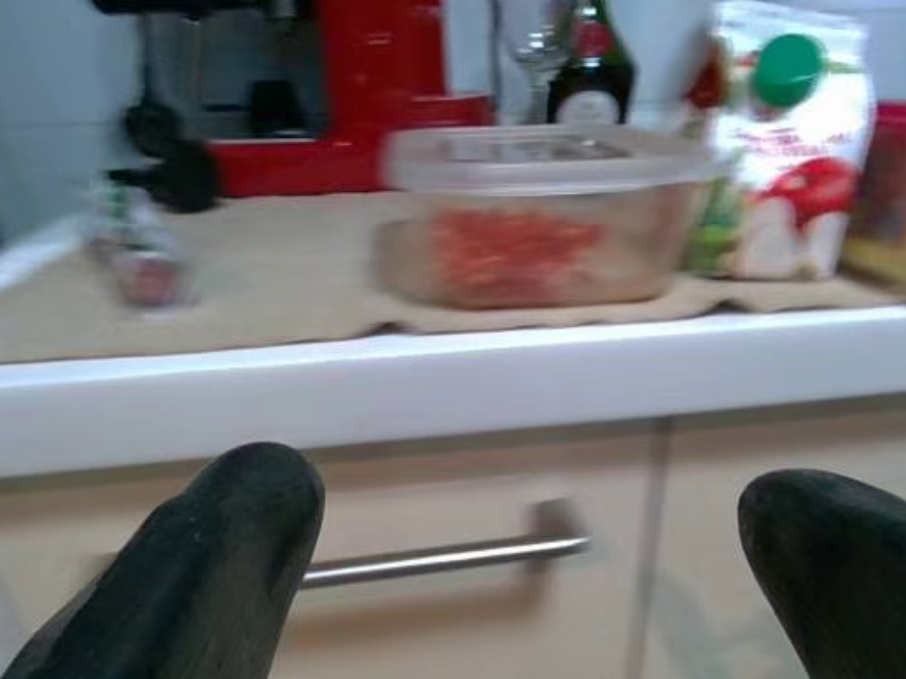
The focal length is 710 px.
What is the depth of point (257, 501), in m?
0.083
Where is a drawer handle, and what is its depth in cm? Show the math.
Position in the image: (560, 534)
Edge pixels: (337, 586), (579, 522)
Size in the image = √((579 − 337)² + (586 − 522)²) = 250 px
Real size ≈ 11.1 cm
Distance from the camera = focal length × real size ÷ size in the image = 710 × 11.1 ÷ 250 = 31.5 cm
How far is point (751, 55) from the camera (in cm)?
30.1
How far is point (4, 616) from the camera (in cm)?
29.3
